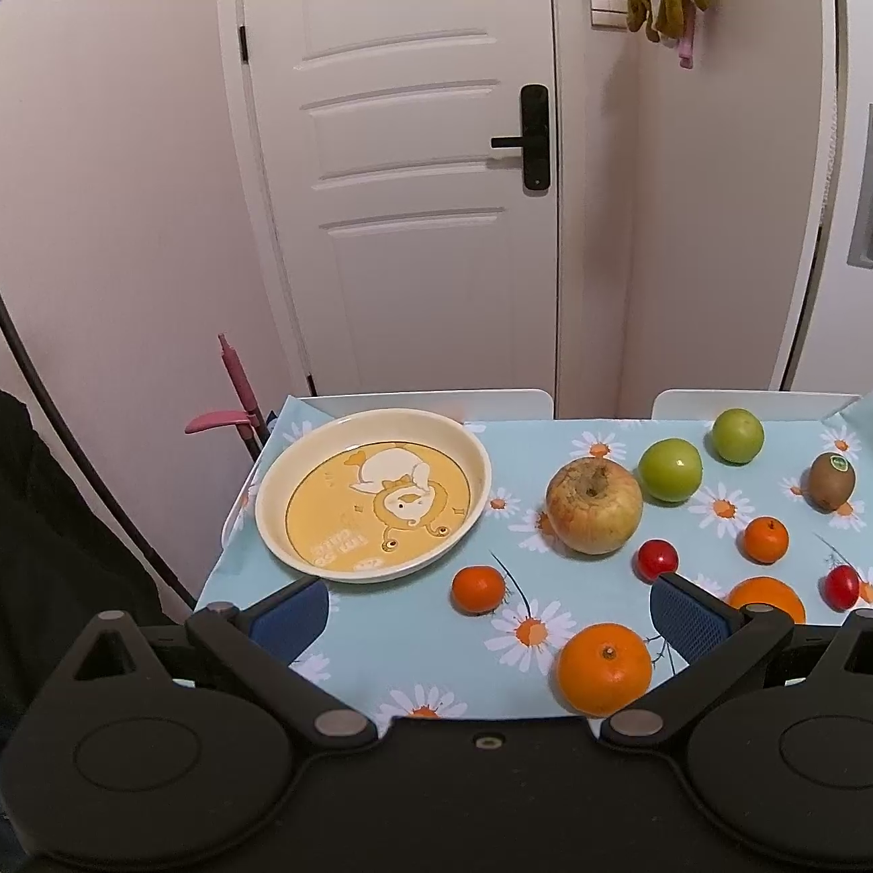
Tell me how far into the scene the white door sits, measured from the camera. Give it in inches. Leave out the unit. 45.1
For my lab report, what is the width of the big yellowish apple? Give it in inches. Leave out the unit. 2.9
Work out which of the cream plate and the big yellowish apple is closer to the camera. big yellowish apple
